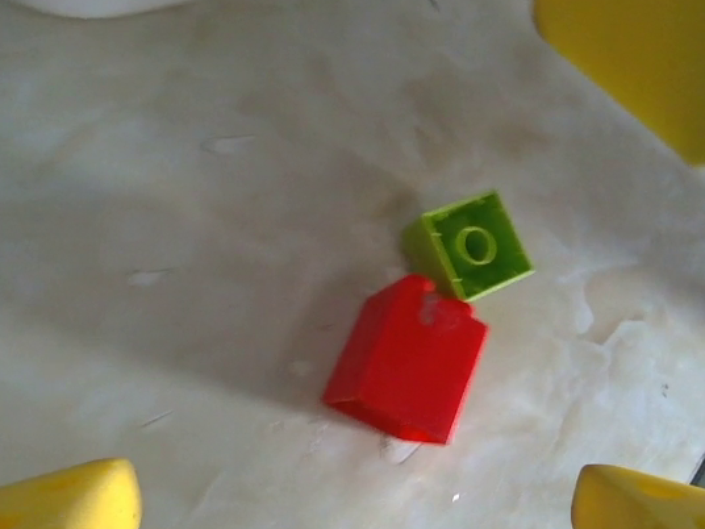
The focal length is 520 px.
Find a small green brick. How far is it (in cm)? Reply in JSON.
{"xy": [463, 244], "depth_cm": 17.2}
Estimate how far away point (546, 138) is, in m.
0.22
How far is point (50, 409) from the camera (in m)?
0.14
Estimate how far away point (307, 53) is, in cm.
19.1
